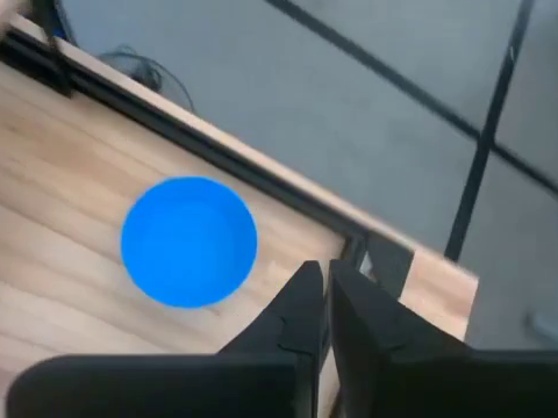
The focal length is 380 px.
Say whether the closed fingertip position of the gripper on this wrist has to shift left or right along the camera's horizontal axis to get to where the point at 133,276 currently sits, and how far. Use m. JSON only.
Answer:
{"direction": "left", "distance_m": 0.135}

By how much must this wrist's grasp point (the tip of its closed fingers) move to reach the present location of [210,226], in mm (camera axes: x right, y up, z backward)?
(-82, 1, -274)

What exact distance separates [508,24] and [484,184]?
89.4 centimetres

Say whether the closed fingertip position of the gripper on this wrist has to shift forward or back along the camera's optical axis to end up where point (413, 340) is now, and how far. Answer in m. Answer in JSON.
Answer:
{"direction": "back", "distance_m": 0.047}

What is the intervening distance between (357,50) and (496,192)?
0.834m

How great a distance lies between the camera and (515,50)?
1794 millimetres

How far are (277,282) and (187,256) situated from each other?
0.096m

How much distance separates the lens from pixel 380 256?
417 millimetres

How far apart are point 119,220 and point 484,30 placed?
6.537ft

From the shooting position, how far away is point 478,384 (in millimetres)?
37

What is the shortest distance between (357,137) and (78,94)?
116.6cm

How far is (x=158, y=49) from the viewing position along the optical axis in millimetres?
1282

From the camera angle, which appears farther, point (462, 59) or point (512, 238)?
point (462, 59)

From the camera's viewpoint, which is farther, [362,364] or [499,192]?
[499,192]

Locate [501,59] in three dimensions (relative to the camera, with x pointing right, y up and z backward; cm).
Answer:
(106.0, 71.1, -174.9)

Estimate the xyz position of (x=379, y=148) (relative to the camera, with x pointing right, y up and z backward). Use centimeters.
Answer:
(38.8, 23.4, -143.9)

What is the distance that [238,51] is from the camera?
1360 mm

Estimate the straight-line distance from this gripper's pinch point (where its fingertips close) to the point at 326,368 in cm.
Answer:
31.4

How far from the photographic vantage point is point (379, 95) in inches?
58.84

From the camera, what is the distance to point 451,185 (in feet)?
4.926

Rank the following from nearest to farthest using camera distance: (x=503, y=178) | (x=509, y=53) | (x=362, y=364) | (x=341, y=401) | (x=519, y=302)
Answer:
(x=362, y=364), (x=341, y=401), (x=519, y=302), (x=503, y=178), (x=509, y=53)

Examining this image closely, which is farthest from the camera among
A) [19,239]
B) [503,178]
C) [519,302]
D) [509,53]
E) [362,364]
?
[509,53]

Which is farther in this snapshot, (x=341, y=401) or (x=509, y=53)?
(x=509, y=53)

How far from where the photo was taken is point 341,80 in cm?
145.8

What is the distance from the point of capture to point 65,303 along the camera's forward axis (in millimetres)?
337

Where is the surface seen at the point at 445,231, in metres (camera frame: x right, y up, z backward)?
(0.651, -0.089, -1.443)

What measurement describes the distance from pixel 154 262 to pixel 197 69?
1.093 meters
